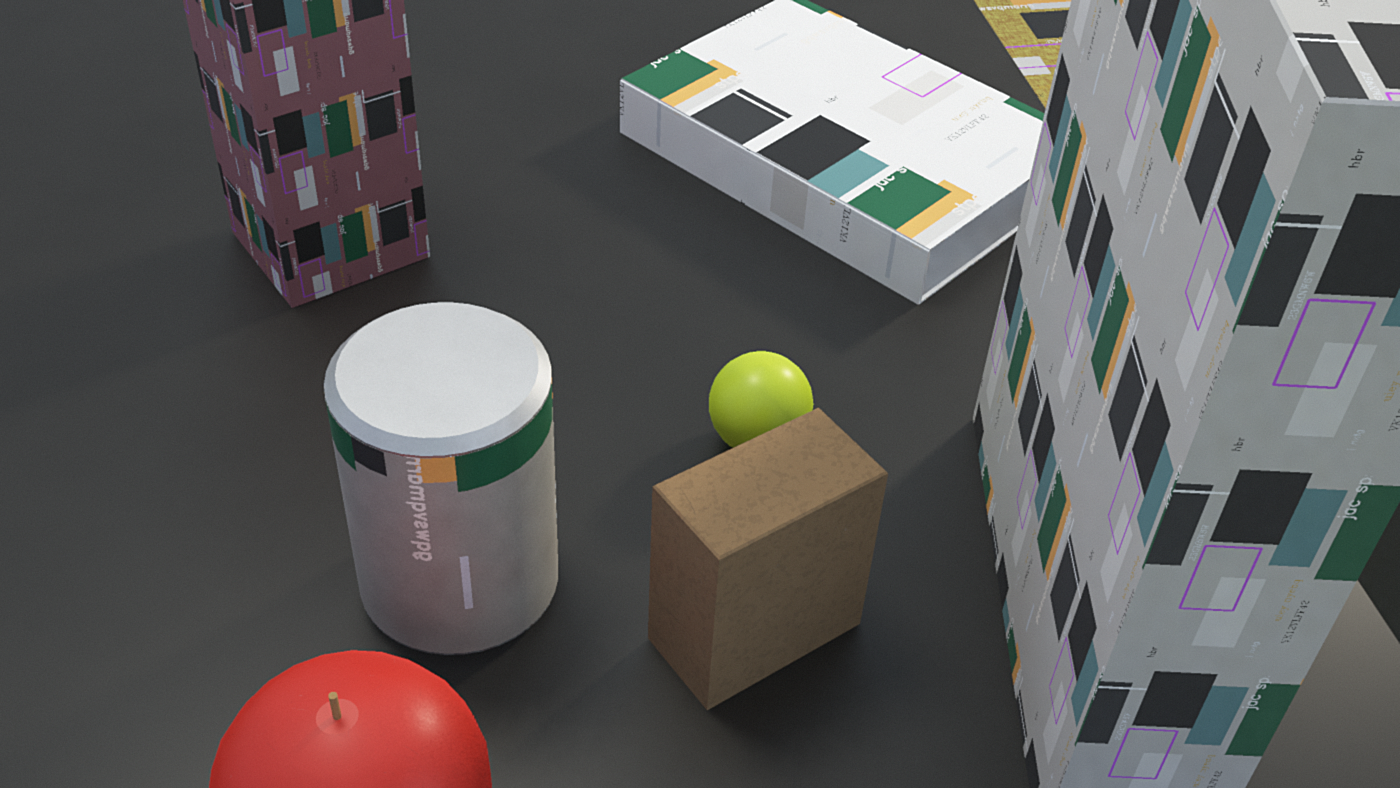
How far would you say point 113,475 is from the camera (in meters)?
0.593

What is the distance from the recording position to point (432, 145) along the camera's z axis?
77.2 centimetres

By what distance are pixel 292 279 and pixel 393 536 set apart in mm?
213

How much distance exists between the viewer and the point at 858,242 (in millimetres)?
701

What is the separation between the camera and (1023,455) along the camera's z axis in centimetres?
54.0

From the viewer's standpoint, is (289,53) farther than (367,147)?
No

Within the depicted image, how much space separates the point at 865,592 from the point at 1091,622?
11.5cm

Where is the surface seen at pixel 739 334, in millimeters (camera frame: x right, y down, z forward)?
(18, -27, 673)

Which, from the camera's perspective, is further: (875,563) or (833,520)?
(875,563)

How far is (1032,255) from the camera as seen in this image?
1.776 feet

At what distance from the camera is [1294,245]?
0.320 meters

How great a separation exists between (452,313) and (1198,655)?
0.262 m

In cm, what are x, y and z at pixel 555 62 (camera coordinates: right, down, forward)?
(-8.2, -18.7, 83.7)

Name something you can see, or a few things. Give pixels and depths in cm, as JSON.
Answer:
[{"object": "book", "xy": [843, 140], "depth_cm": 73.4}, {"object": "box", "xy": [762, 554], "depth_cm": 48.1}]

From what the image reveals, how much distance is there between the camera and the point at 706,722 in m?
0.520

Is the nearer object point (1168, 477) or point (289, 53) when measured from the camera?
point (1168, 477)

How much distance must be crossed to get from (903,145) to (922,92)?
0.171 ft

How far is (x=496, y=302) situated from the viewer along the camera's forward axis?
682 mm
